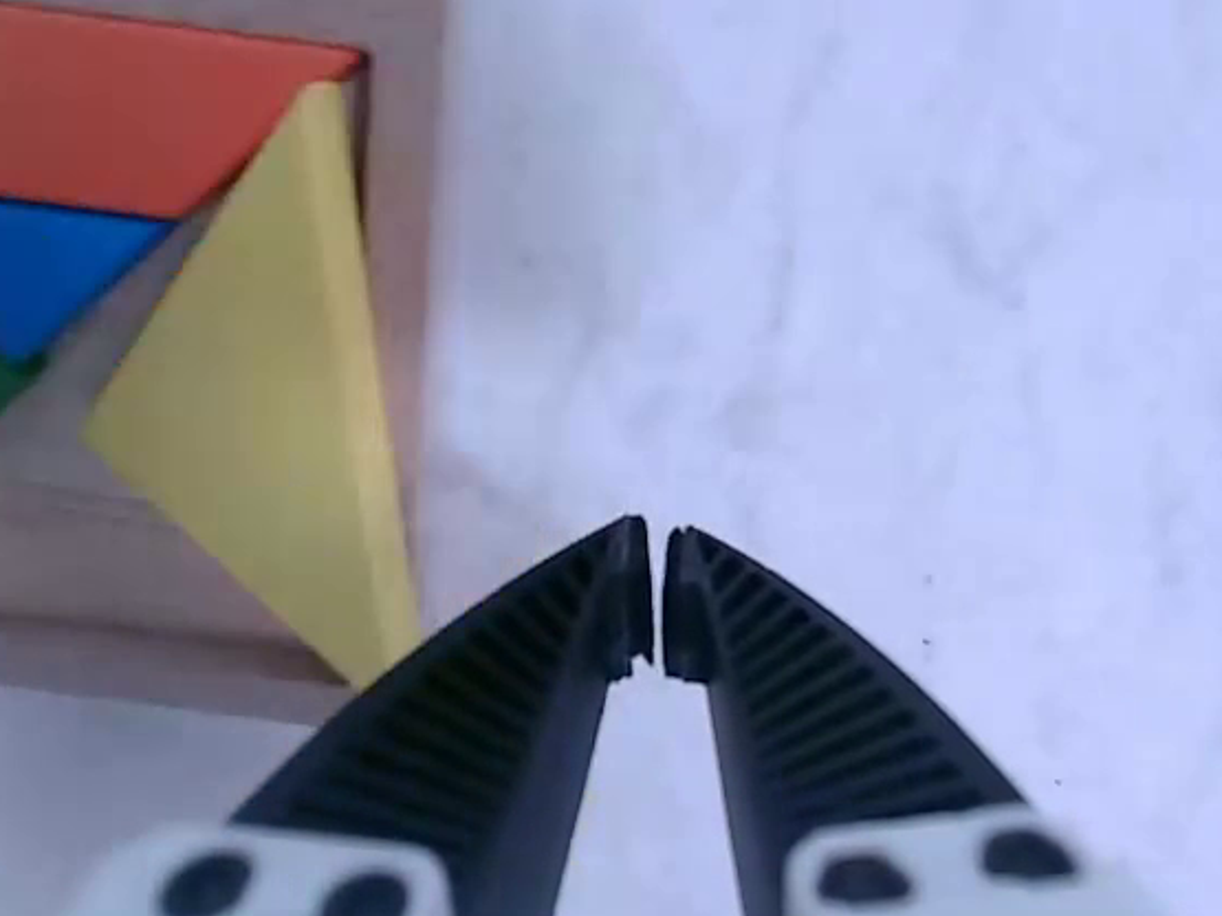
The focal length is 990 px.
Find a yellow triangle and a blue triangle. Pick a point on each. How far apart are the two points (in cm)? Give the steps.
Yellow triangle: pixel (238, 415), depth ≈ 15.7 cm
Blue triangle: pixel (42, 260), depth ≈ 14.9 cm
Offset across the image ≈ 3.4 cm
Depth offset = 15.7 - 14.9 = 0.8 cm
Distance = sqrt(offset across the image^2 + depth offset^2) = sqrt(3.4^2 + 0.8^2) = 3.5 cm
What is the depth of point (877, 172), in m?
0.144
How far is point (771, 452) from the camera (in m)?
0.162
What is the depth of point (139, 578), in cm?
17.6
